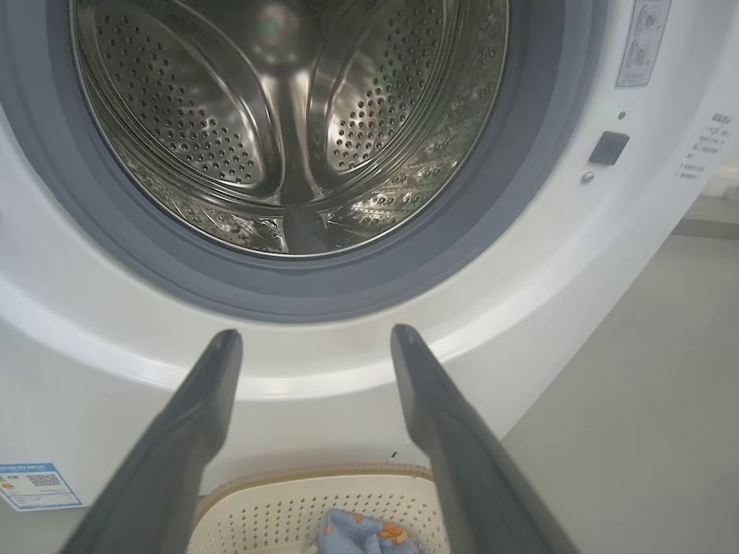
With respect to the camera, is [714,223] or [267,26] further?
[714,223]

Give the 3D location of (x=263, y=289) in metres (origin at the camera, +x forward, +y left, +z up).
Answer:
(0.289, 0.080, -0.010)

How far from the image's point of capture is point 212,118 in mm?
483

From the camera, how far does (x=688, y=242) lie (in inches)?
50.74

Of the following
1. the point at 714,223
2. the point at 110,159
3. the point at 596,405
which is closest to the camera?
the point at 110,159

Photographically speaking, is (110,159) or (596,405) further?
(596,405)

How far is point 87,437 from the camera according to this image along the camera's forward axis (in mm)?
313

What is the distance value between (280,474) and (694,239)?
149.1 centimetres

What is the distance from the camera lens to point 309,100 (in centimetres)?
49.1

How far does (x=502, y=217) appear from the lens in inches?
11.86

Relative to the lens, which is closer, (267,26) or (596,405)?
(267,26)

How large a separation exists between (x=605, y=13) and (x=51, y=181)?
0.311 meters

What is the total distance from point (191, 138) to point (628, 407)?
83.6cm

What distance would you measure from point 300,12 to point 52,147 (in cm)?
35.4

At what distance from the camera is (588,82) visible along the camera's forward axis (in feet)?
0.803

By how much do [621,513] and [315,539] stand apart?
0.428 metres

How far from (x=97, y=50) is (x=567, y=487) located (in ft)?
2.689

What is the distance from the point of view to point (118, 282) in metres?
0.239

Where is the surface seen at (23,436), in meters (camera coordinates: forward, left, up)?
(0.291, 0.287, -0.134)

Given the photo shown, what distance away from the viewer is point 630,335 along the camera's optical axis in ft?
2.935

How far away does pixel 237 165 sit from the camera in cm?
53.5

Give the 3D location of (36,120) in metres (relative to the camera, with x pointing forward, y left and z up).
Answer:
(0.163, 0.157, 0.074)

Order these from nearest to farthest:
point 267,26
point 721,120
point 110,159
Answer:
point 110,159 < point 721,120 < point 267,26
